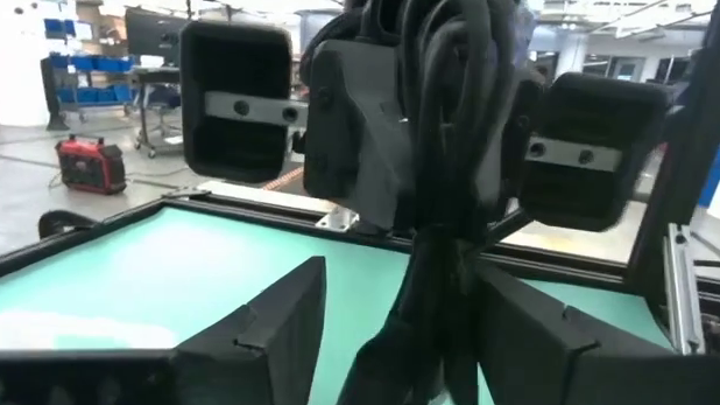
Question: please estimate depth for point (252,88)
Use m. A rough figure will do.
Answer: roughly 0.17 m

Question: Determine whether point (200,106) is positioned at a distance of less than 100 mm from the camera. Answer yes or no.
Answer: no

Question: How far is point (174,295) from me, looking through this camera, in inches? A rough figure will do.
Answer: roughly 18 in

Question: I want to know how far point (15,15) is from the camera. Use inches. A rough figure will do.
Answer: roughly 179 in

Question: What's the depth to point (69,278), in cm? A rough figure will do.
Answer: roughly 46 cm

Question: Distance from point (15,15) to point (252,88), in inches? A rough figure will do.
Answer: roughly 252 in

